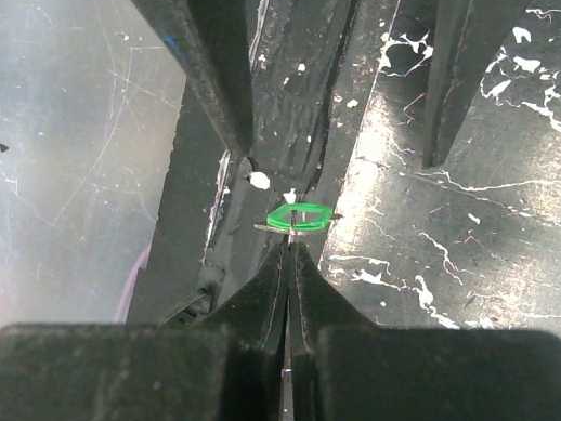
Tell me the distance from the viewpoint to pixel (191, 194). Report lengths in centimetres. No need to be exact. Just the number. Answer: 36
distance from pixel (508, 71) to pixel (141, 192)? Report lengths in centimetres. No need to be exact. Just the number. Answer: 30
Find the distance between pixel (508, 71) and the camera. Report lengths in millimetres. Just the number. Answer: 252
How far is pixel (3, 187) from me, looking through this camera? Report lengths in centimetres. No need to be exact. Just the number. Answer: 46
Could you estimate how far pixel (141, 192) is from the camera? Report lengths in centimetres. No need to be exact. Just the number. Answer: 38
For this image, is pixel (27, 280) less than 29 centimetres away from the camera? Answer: no
